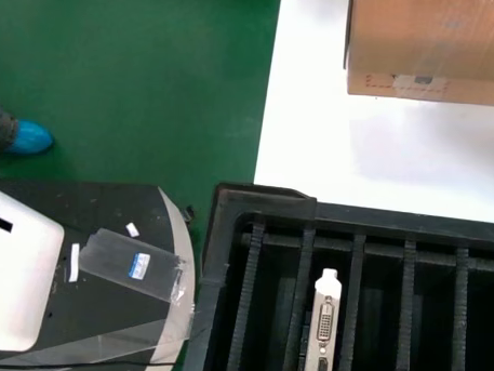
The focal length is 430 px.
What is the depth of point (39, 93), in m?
1.379
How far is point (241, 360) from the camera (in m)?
0.307
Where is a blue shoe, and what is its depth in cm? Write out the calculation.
Position in the image: (34, 138)
Endpoints: (26, 154), (38, 124)
Size in pixels = sqrt((38 - 26)**2 + (154 - 124)**2) = 32 px
True size ~ 9.9 cm
Depth = focal length * true size / size in pixels = 430 * 9.9 / 32 = 133.0 cm
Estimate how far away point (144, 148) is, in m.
1.286
